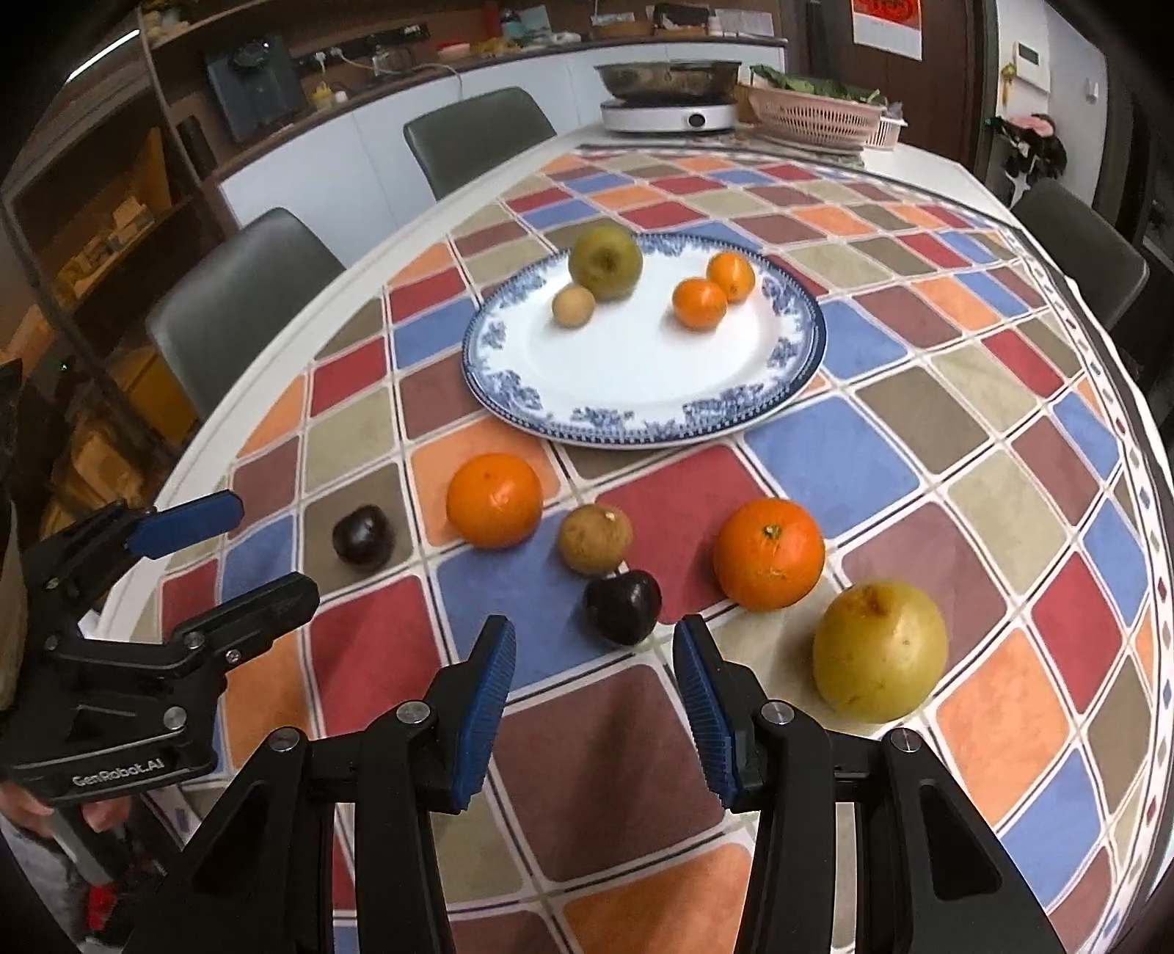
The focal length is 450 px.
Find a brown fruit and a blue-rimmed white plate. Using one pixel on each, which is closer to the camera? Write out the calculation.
Brown fruit: at (595, 538), depth ≈ 16.4 cm
Blue-rimmed white plate: at (624, 432), depth ≈ 20.1 cm
Depths: 16.4 < 20.1
Answer: brown fruit
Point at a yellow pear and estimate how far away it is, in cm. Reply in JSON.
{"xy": [880, 649], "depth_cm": 10.6}
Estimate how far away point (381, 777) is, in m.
0.058
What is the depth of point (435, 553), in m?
0.197
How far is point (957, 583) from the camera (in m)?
0.147
